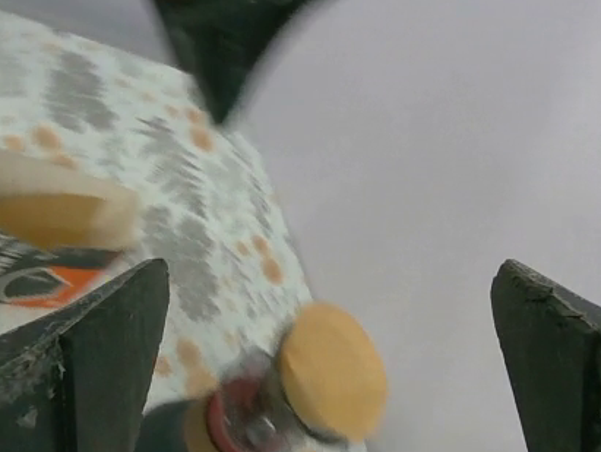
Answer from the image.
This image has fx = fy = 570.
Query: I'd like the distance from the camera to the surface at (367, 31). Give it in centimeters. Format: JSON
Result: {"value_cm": 80.6}
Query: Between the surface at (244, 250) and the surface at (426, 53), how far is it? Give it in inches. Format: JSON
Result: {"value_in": 14.1}
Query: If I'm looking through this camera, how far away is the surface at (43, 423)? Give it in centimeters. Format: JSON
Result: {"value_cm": 9.0}
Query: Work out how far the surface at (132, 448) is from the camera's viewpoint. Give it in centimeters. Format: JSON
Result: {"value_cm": 12.9}
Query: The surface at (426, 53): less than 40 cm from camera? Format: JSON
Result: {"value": false}
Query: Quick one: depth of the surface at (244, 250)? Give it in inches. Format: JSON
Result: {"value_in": 30.9}
